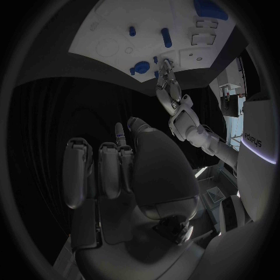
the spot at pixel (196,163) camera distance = 1107 mm.
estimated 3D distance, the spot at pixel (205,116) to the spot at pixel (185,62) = 1141 mm.
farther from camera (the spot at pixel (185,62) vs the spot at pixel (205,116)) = The spot at pixel (205,116).
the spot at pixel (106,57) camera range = 175 mm.
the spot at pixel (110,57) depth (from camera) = 180 mm.
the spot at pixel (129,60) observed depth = 215 mm.
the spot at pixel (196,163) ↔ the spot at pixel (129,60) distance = 1483 mm.
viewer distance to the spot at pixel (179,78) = 396 mm.
